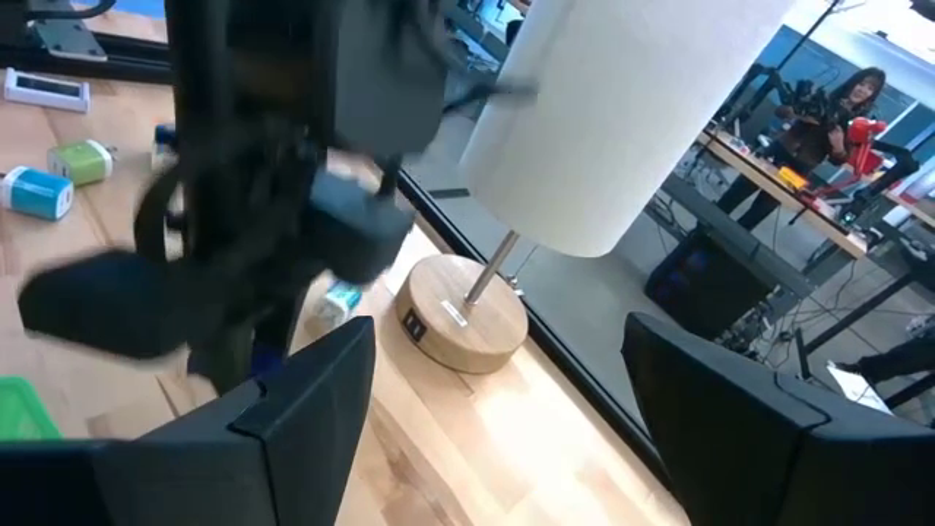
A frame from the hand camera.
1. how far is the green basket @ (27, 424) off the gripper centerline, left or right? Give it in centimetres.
23.2 cm to the left
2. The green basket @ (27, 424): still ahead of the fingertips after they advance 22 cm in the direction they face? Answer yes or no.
No
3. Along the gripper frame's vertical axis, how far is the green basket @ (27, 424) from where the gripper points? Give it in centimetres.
10.7 cm down
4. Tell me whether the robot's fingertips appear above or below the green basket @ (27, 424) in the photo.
Above
